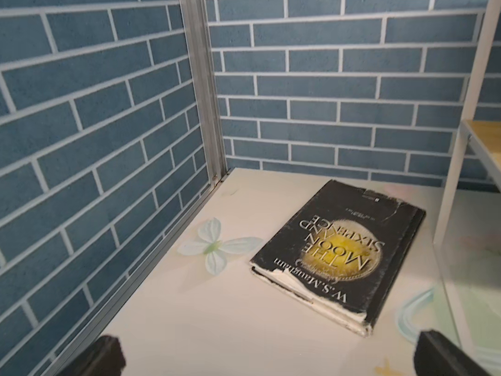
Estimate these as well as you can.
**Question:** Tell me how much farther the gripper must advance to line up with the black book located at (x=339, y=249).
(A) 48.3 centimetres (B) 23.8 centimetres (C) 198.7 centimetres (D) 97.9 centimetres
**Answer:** B

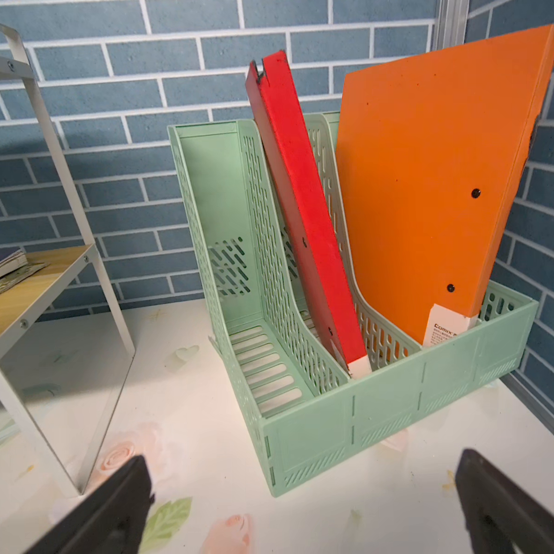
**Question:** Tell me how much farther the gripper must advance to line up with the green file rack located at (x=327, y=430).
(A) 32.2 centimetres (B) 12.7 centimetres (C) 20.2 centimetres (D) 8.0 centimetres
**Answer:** B

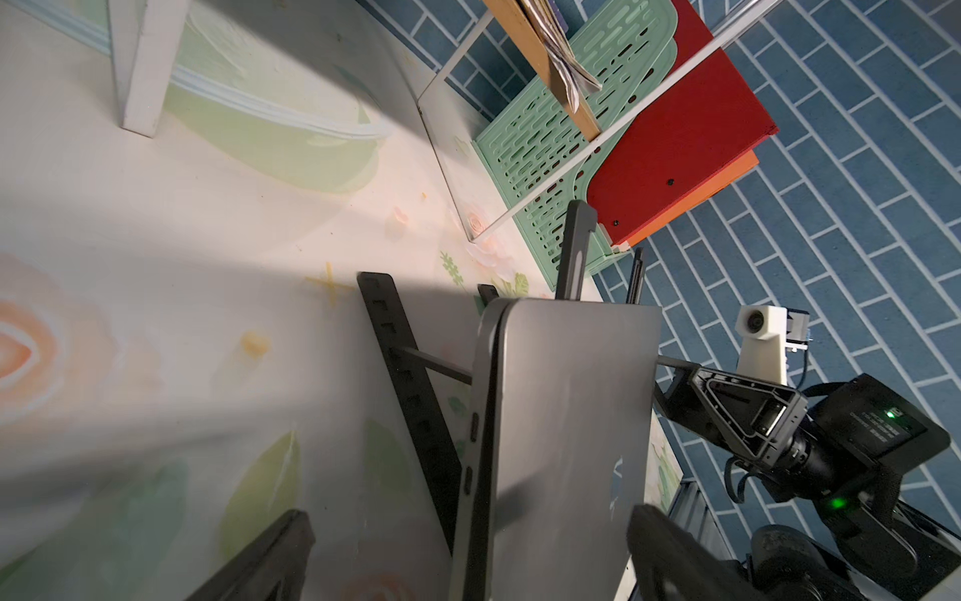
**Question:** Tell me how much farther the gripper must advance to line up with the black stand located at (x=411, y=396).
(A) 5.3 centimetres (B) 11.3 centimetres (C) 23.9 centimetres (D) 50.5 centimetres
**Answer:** B

